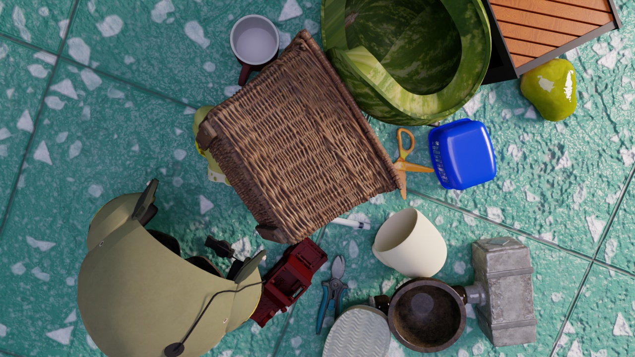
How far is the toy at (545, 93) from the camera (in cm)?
78.0
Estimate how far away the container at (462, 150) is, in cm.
77.5
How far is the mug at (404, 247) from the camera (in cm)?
77.3
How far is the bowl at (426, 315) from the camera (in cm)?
74.0
